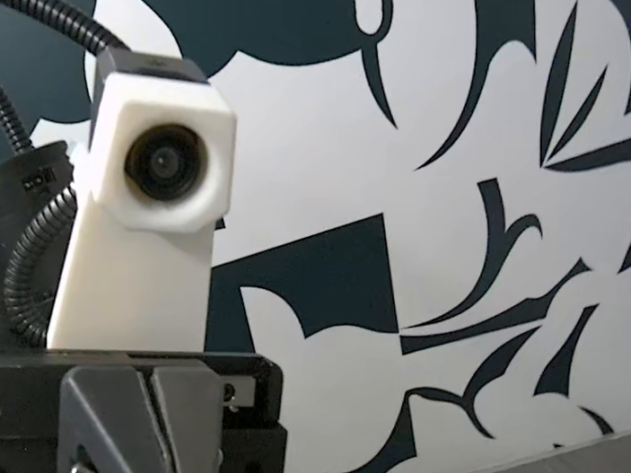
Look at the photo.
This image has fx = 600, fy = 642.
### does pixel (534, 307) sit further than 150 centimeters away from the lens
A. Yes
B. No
B

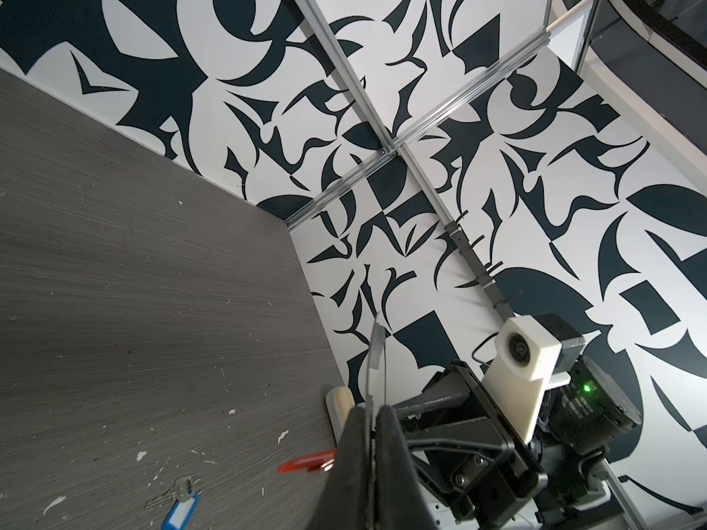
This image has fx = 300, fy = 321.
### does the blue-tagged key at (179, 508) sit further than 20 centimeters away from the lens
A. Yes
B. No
A

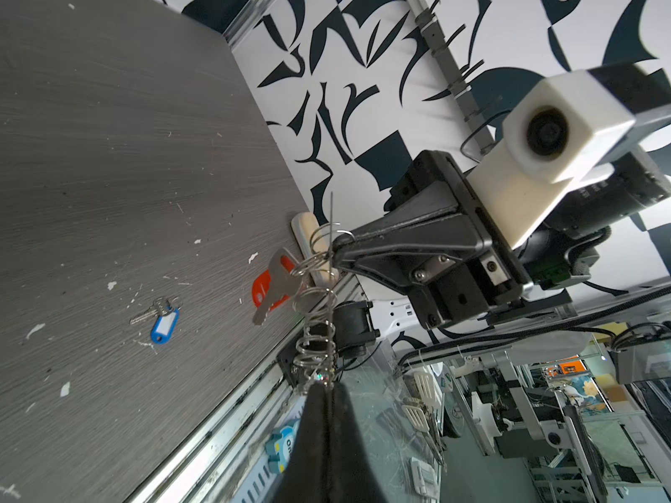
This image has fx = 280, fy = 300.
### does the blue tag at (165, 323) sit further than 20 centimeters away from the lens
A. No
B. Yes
B

